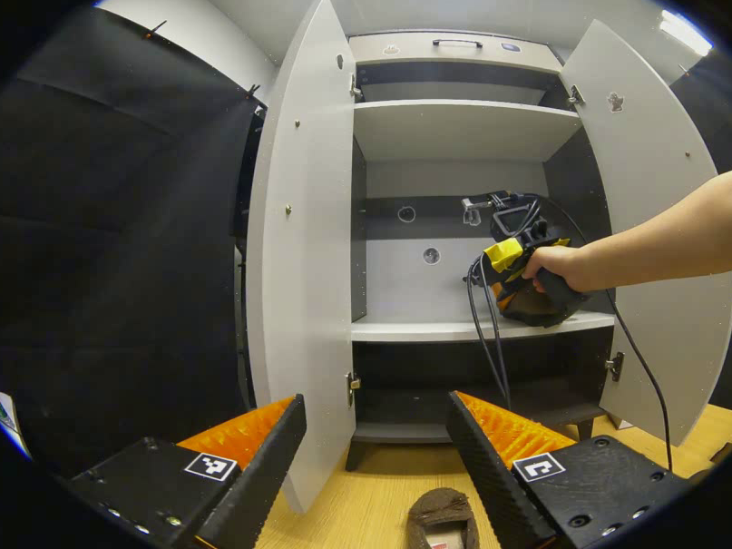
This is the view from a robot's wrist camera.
**Question:** Compute the depth of the spot at pixel [551, 119] in camera coordinates.
**Answer:** approximately 412 millimeters

**Question:** Give the 3D distance separating the spot at pixel [222, 136] and the spot at pixel [433, 174].
**Answer:** approximately 859 millimeters

**Question:** Quick one: depth of the spot at pixel [570, 145]?
**Answer:** approximately 462 millimeters

